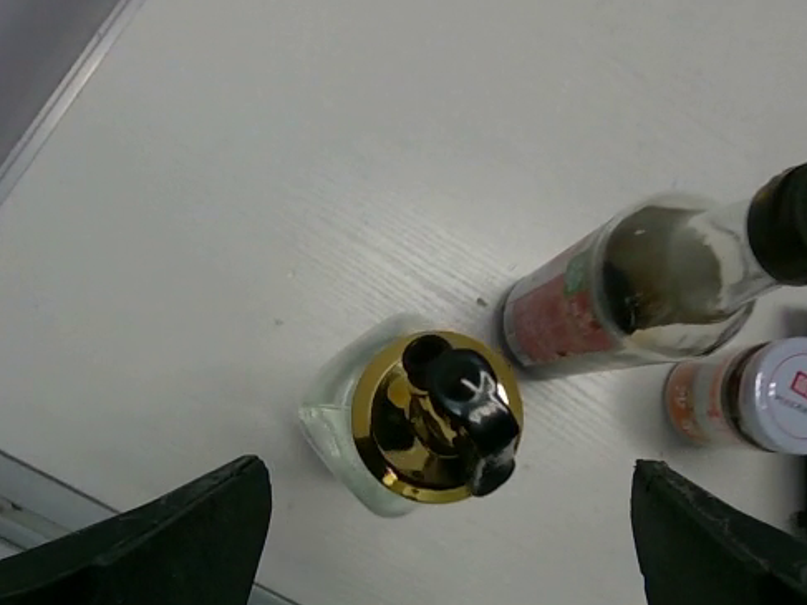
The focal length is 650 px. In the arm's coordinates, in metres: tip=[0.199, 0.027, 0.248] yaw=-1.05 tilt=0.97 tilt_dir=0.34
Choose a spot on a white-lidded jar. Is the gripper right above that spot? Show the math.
White-lidded jar: pixel (779, 395)
Going straight down, the gripper lands at: (367, 449)
Error right in the picture: about 0.200 m
Error up in the picture: about 0.028 m
Picture right, in the arm's axes = (cos(yaw), sin(yaw)) = (cos(-1.05), sin(-1.05)) = (0.498, -0.867)
Picture up, in the arm's axes = (-sin(yaw), cos(yaw)) = (0.867, 0.498)
Move = error right * picture right + error up * picture up = 0.200 * (0.498, -0.867) + 0.028 * (0.867, 0.498) = (0.124, -0.159) m
New position = tip + move = (0.199, 0.027) + (0.124, -0.159) = (0.323, -0.132) m
Distance to move = sqrt(0.124^2 + (-0.159)^2) = 0.202 m
Lined up (within 0.02 m)? 0.202 >= 0.02, so no
